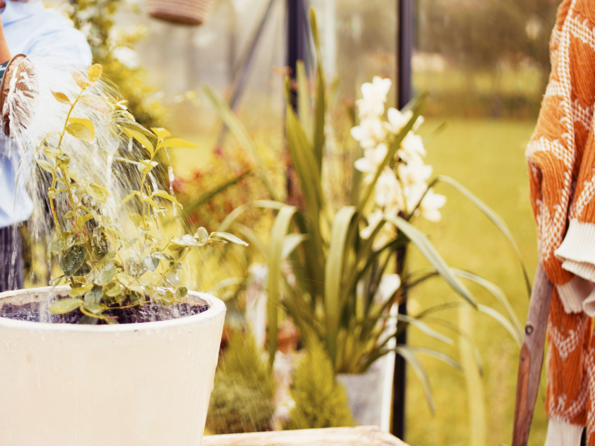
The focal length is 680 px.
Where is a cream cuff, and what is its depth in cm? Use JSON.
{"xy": [591, 268], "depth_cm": 79.9}
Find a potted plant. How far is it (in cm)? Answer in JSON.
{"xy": [359, 242], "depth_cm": 143.3}
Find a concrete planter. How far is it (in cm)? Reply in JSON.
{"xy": [371, 393], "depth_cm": 147.1}
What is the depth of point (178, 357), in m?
0.52
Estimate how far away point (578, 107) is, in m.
0.86
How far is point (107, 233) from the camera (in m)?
0.58
